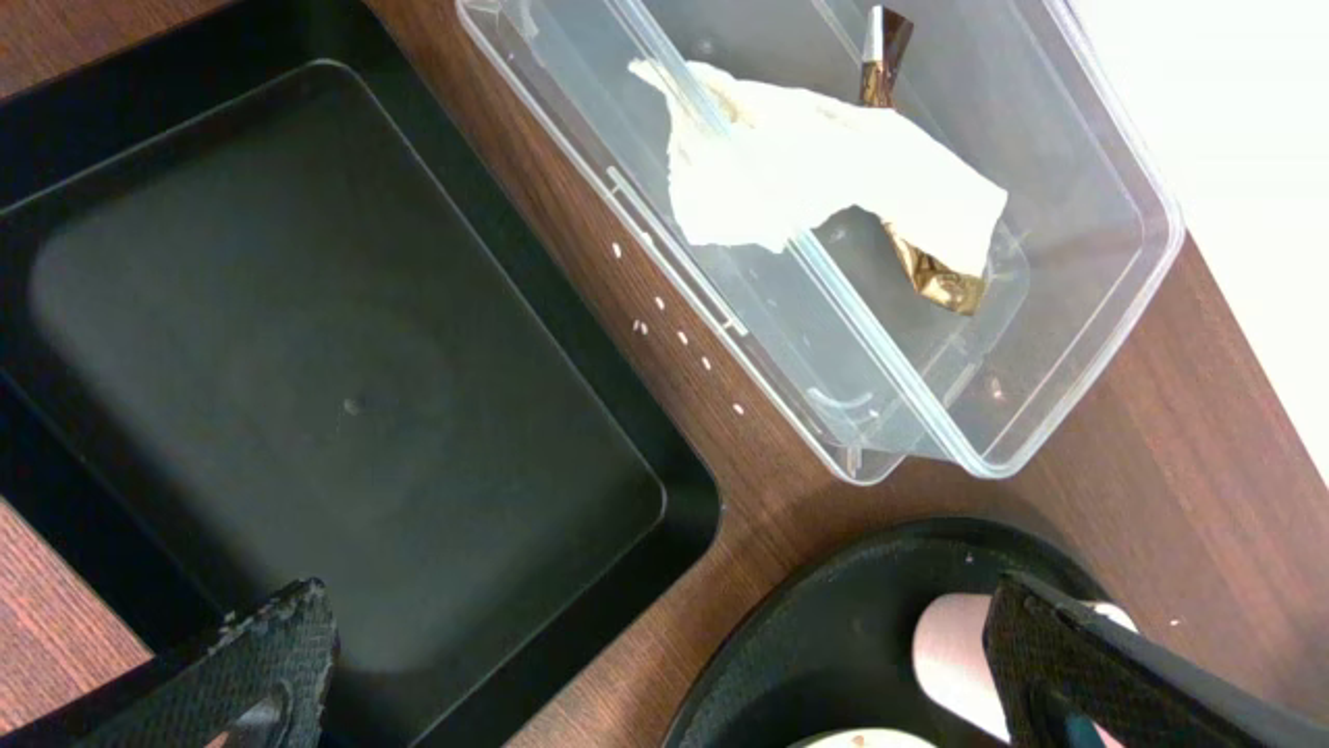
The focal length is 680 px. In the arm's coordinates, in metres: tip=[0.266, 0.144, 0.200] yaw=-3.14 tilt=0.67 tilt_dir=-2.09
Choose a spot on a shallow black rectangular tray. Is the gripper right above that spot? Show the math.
Shallow black rectangular tray: at (324, 395)
Spot straight below the gripper: (484, 502)
Offset right in the image ≈ -0.065 m
Offset up in the image ≈ 0.043 m
Image right, in the arm's axes = (cos(yaw), sin(yaw)) = (cos(-3.14), sin(-3.14)) = (-1.000, -0.002)
Image up, in the arm's axes = (-sin(yaw), cos(yaw)) = (0.002, -1.000)
Move = offset right × image right + offset up × image up = -0.065 × (-1.000, -0.002) + 0.043 × (0.002, -1.000) = (0.065, -0.043) m
Target = tip + move = (0.266, 0.144) + (0.065, -0.043) = (0.331, 0.101) m
Distance to move = √(0.065² + (-0.043)²) = 0.078 m
Lined up (within 0.02 m)? 0.078 ≥ 0.02, so no
